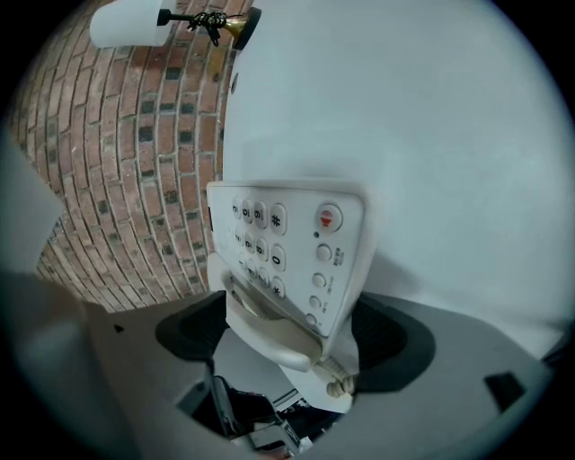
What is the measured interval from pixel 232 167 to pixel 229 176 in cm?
3.7

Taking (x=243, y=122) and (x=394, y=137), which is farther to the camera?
(x=243, y=122)

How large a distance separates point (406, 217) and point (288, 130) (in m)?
0.15

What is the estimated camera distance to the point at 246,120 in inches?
8.24

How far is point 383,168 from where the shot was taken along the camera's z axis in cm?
8.7

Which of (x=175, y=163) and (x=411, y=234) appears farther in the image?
(x=175, y=163)

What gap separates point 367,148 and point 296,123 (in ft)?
0.29

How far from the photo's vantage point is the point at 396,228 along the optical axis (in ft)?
0.30

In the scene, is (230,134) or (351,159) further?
(230,134)

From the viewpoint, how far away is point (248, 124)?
8.14 inches

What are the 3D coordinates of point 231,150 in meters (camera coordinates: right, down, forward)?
(-0.140, -0.194, 0.297)

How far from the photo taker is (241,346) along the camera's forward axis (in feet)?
1.91

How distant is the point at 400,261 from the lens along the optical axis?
0.308 ft

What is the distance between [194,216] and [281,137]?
39.7cm

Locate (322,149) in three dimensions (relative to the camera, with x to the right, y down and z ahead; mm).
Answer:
(34, -78, 121)

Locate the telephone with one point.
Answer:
(287, 252)

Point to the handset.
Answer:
[269, 334]

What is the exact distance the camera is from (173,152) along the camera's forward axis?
11.08 inches

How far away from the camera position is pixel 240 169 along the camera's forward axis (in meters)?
0.27
